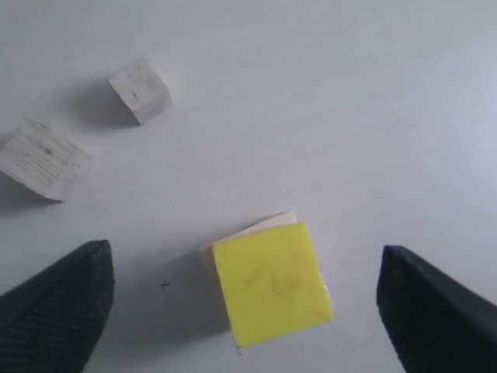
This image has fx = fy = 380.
If a person carried the small wooden cube at (x=140, y=88) to the yellow cube at (x=275, y=294), would they be moving it farther from the camera or closer to the camera?
A) farther
B) closer

B

From the camera's view, compared with the small wooden cube at (x=140, y=88), is the yellow cube at (x=275, y=294) right or left?
A) left
B) right

B

Does the small wooden cube at (x=140, y=88) have a width smaller than 58 mm?
A) Yes
B) No

A

Looking at this image, is the yellow cube at (x=275, y=294) narrow enough for a gripper whose fingers open to 140 mm?
A) Yes
B) No

A

